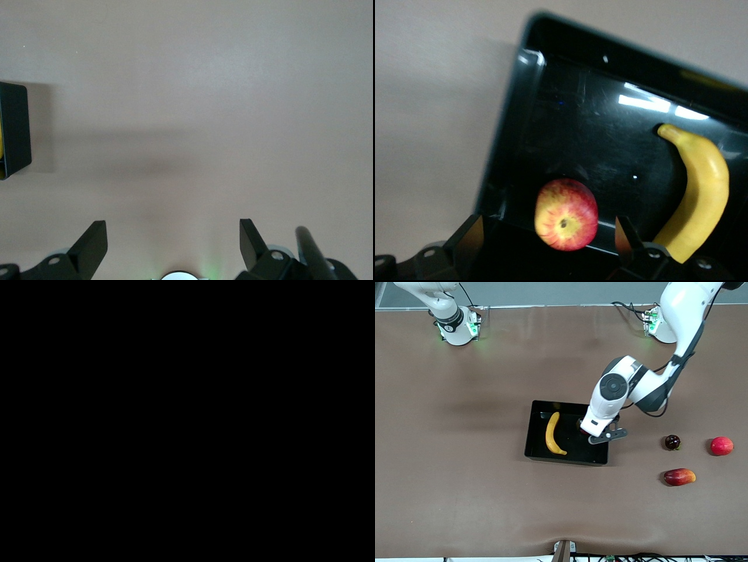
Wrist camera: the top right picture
The lateral shift required before the jaws line up with the small round red-yellow apple at [566, 214] is 1.3 centimeters right.
In the gripper's forward direction, the gap from the tips to the small round red-yellow apple at [566, 214] measures 5.7 centimeters.
